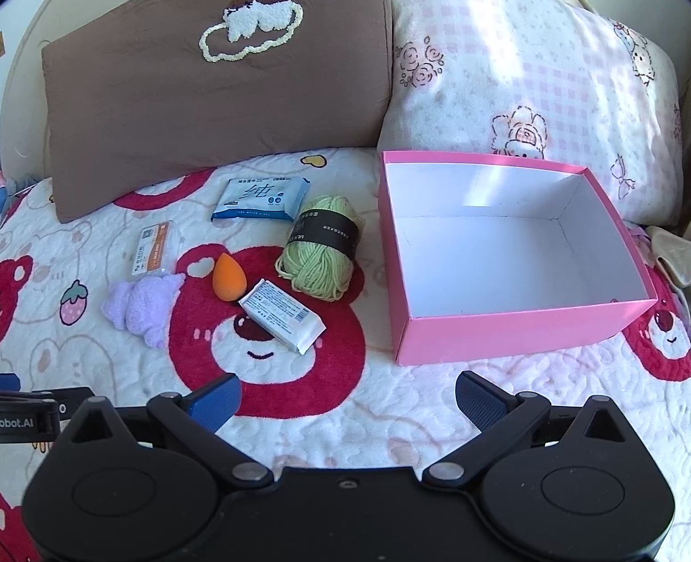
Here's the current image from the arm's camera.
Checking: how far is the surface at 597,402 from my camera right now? Around 72 millimeters.
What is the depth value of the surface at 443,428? Depth: 280 millimeters.
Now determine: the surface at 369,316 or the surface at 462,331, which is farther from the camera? I think the surface at 369,316.
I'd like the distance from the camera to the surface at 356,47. Depth: 366 millimeters.
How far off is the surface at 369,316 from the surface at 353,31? That's roughly 371 millimeters.
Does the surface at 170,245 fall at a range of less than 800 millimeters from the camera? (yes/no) yes
